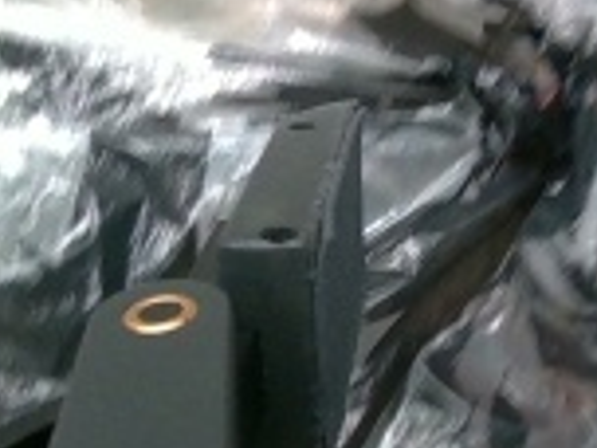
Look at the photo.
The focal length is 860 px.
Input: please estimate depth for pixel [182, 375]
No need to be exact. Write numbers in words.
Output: Two inches.
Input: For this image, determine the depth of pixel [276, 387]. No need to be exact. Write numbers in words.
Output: Three inches.
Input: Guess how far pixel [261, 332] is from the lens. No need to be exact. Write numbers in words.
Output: Three inches.
